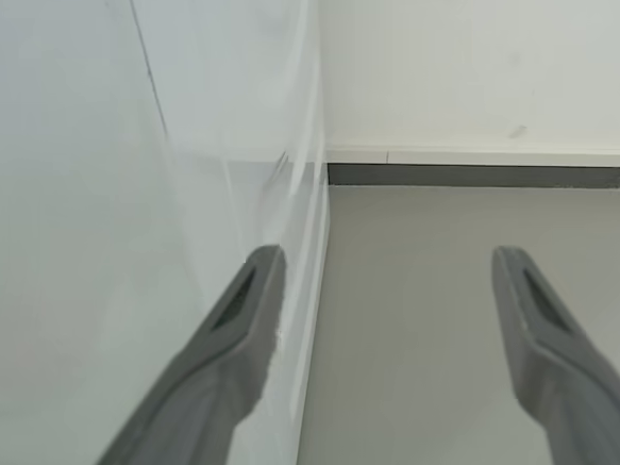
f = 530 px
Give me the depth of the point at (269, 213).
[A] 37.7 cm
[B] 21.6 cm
[A] 37.7 cm
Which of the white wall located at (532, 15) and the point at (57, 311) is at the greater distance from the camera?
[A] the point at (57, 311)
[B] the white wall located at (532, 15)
[B] the white wall located at (532, 15)
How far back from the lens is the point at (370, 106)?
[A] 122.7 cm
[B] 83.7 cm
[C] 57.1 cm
[B] 83.7 cm
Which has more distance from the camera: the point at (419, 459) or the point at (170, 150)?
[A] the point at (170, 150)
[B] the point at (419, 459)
[B] the point at (419, 459)
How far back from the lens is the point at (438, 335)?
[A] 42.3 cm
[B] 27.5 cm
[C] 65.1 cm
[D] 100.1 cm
[C] 65.1 cm
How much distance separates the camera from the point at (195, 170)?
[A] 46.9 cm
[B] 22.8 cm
[B] 22.8 cm
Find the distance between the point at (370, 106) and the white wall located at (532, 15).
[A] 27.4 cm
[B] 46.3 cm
[A] 27.4 cm
